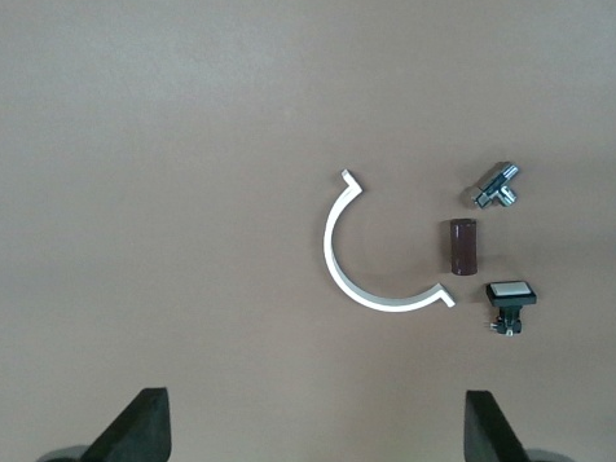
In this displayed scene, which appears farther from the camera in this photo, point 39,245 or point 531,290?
point 39,245

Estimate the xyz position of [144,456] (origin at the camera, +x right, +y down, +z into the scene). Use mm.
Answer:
(-43, 60, 137)

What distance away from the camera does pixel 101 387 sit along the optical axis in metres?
0.668

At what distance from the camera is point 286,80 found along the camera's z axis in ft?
1.810

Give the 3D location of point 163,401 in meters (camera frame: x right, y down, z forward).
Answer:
(-0.043, 0.052, 0.155)

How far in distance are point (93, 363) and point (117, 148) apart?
278 millimetres

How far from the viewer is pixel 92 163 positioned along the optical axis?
0.595 m

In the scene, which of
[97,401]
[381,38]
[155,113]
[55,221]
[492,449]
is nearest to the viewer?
[492,449]

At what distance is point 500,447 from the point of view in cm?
11.5

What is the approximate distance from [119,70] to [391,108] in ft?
0.989

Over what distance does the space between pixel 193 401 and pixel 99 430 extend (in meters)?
0.137

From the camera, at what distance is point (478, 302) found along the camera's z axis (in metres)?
0.594

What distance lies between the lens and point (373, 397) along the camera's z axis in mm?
638

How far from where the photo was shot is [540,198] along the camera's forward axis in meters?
0.556

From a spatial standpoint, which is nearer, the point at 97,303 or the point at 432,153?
the point at 432,153

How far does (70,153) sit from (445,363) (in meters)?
0.512

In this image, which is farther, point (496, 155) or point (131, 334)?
point (131, 334)

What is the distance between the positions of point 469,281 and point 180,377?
15.05 inches

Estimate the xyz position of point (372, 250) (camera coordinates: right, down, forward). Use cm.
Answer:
(7.6, 2.3, 59.0)

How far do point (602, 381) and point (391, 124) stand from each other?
420mm

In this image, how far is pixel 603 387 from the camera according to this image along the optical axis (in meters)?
0.606

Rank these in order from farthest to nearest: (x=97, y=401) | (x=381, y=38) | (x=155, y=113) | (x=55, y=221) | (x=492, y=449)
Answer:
(x=97, y=401), (x=55, y=221), (x=155, y=113), (x=381, y=38), (x=492, y=449)

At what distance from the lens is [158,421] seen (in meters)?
0.148
